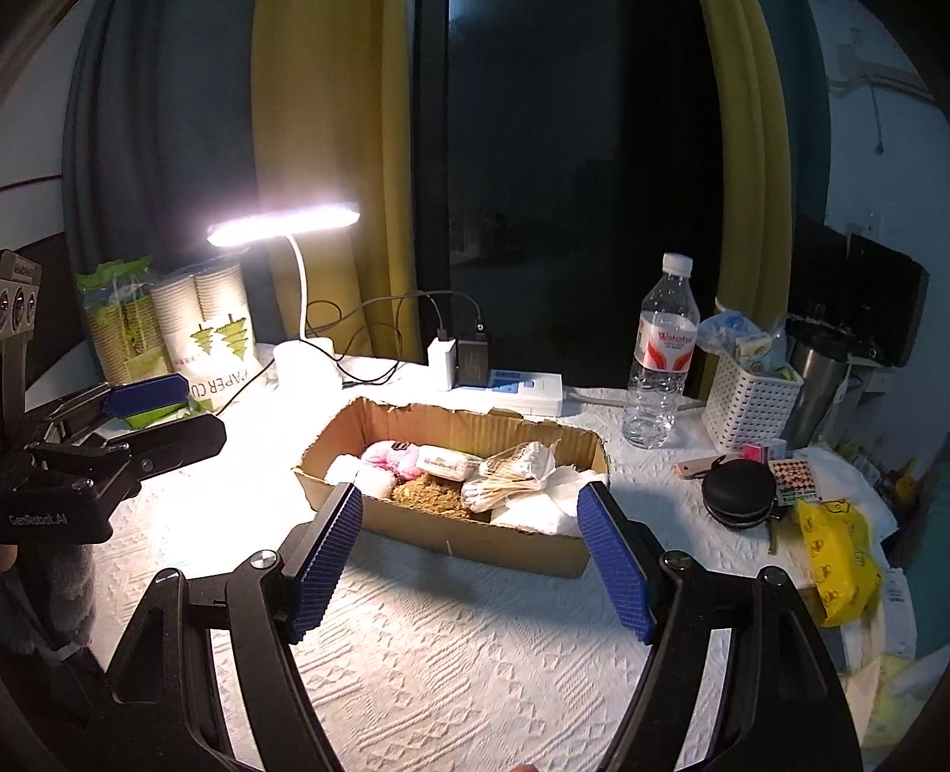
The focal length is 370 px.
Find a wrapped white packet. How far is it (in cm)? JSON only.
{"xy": [446, 464], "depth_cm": 31.3}
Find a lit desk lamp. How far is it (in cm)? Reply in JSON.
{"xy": [303, 356], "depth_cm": 47.7}
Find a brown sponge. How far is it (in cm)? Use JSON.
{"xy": [430, 496], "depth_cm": 31.0}
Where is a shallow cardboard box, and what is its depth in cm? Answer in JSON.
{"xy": [450, 544], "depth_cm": 27.4}
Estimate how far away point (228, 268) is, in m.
0.403
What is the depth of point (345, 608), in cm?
24.0
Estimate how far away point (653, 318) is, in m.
0.341
